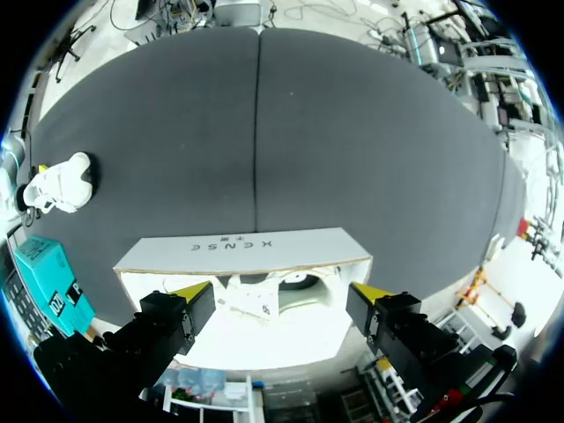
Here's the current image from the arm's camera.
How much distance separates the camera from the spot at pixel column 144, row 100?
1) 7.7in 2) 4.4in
1
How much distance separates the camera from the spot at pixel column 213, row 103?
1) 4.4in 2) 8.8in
2
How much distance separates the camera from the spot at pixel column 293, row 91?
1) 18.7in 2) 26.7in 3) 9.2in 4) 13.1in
3
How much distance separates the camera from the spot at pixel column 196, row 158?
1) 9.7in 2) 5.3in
1
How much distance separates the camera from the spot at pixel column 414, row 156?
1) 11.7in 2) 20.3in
1
